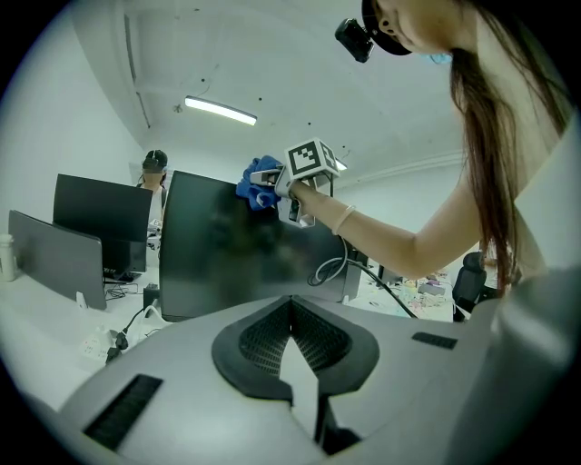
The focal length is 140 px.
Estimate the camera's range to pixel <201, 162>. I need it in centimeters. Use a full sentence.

From where the picture was taken, pixel <201, 162> is about 262.3 centimeters away.

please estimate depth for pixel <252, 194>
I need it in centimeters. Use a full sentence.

Pixel <252, 194> is at a depth of 30.7 centimeters.

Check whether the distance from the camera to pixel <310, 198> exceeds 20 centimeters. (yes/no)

yes

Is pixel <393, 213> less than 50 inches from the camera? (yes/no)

no

